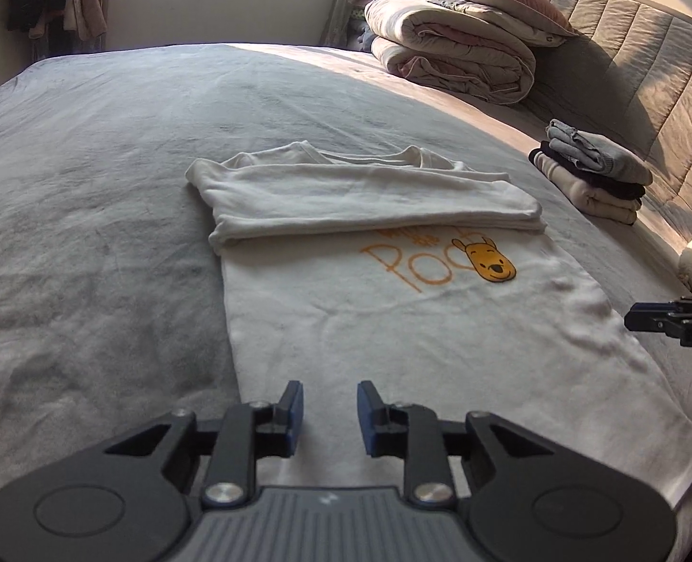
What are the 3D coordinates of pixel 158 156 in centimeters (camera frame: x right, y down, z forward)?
(-20.5, -14.1, 34.1)

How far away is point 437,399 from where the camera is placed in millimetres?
188

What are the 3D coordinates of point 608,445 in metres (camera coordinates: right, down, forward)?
(0.186, 0.110, 0.180)

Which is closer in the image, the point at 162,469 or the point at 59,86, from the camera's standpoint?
the point at 162,469

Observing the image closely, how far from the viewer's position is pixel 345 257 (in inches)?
10.33

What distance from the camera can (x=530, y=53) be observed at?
36.14 inches

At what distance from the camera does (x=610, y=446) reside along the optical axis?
180 millimetres

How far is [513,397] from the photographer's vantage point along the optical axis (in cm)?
19.9

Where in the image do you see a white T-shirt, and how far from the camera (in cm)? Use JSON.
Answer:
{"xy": [382, 312], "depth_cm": 22.8}

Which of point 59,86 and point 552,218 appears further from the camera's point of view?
point 59,86

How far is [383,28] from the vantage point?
1.001 metres

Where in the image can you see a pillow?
(518, 2)

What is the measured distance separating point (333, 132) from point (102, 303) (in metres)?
0.376

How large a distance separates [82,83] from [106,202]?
0.712 meters

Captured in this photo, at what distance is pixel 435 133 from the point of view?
0.566 meters

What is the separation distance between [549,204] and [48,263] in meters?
0.592

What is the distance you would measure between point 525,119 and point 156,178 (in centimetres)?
104.5

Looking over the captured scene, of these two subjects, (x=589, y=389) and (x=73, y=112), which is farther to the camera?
(x=73, y=112)

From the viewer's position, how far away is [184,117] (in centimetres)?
44.1
